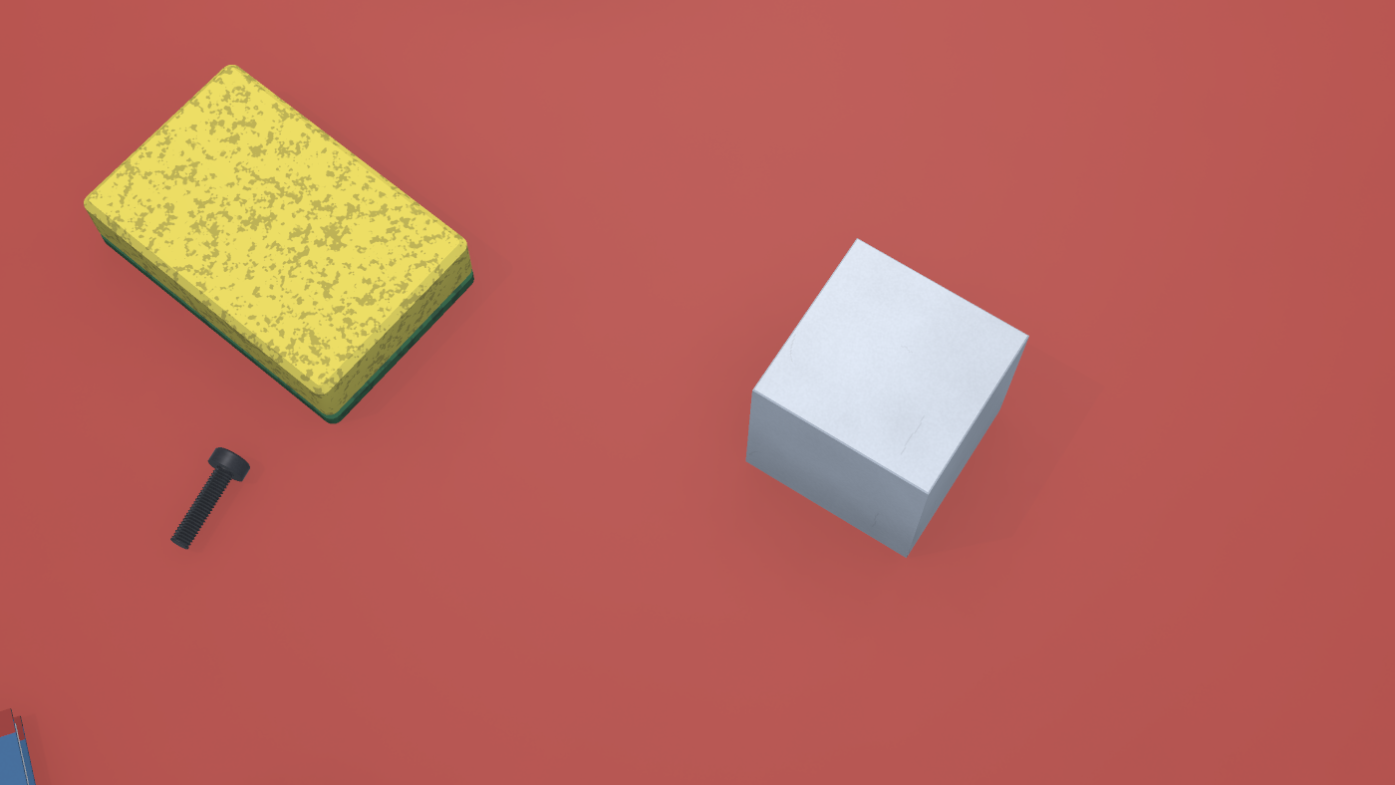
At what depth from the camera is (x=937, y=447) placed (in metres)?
0.53

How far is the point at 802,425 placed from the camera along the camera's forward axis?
53.2 cm

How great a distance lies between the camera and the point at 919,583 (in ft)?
1.86

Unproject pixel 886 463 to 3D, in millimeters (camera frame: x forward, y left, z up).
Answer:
(524, -50, -19)

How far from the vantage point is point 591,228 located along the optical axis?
0.61 m

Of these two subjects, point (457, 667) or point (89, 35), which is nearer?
point (457, 667)

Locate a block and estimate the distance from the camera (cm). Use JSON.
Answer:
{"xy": [881, 395], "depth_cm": 53.1}

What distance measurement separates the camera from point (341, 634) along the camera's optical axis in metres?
0.56

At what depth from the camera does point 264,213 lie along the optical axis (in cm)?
58.3

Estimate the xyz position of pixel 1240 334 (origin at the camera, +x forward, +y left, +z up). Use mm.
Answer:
(599, -163, 18)

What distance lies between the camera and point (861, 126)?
62.5 cm

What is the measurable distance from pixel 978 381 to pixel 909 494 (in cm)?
3.6

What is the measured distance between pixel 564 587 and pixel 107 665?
0.13 metres

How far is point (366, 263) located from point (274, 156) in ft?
0.15

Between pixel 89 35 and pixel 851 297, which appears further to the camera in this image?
pixel 89 35

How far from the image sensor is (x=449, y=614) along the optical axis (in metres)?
0.56

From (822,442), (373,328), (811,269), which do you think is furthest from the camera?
(811,269)

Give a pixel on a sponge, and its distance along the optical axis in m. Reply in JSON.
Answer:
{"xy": [282, 242], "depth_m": 0.579}

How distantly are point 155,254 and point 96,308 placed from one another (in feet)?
0.12
